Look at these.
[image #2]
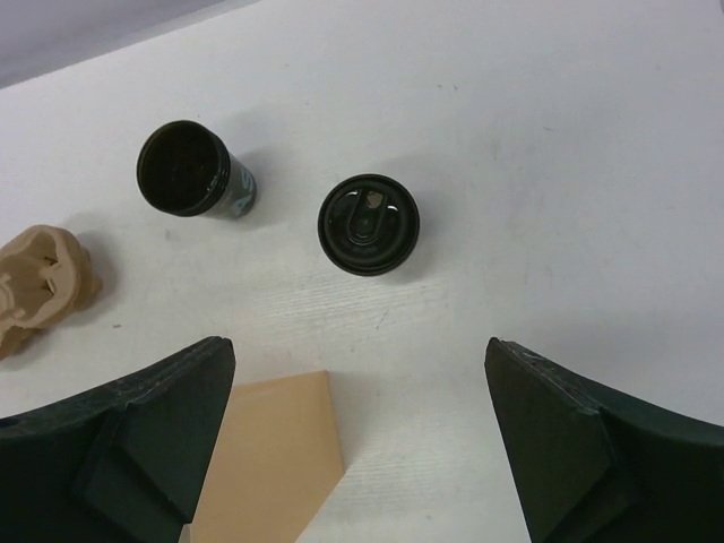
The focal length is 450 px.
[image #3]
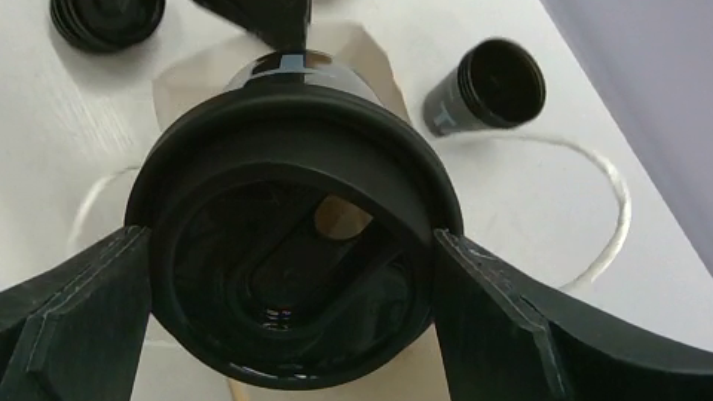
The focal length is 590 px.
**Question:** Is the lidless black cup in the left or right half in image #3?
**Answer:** right

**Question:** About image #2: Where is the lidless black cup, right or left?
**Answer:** left

